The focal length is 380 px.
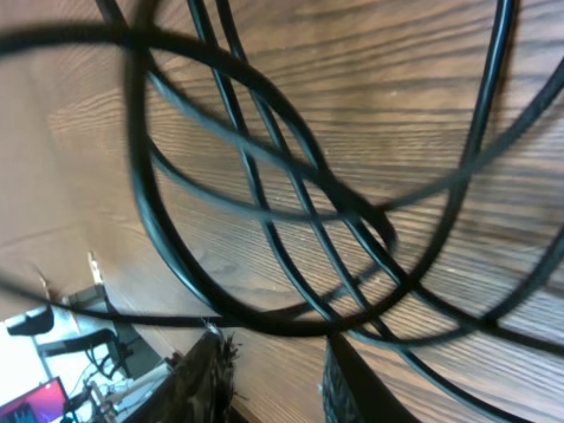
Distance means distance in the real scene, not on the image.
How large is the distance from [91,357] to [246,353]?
10.767ft

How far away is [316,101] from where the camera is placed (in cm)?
18.8

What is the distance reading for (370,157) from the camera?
17.4 cm

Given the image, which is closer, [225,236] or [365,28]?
[365,28]

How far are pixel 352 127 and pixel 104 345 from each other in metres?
3.432

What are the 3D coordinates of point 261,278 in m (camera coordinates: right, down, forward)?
(-0.015, 0.050, 0.288)

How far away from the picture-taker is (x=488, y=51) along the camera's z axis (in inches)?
4.77

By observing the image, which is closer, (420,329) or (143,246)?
(420,329)

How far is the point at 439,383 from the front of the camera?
0.590ft

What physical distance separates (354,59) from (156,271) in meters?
0.412

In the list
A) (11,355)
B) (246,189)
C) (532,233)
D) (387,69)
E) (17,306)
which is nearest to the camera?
(532,233)

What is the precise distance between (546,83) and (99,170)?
56.1 cm

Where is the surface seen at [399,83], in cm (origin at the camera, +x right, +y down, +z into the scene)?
(4.6, -5.1, 15.1)

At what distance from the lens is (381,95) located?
15.9 centimetres

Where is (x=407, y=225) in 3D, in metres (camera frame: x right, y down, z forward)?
(0.056, 0.006, 0.170)

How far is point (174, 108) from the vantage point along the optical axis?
309 millimetres

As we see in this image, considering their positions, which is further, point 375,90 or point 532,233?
point 375,90

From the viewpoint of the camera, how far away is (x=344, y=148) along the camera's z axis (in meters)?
0.184

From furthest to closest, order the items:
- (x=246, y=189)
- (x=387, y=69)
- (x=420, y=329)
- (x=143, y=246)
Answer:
(x=143, y=246), (x=246, y=189), (x=420, y=329), (x=387, y=69)

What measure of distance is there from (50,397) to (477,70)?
2.796 meters

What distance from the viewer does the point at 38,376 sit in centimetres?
304.1

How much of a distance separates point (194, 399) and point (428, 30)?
137mm

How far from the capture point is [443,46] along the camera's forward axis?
0.133 meters
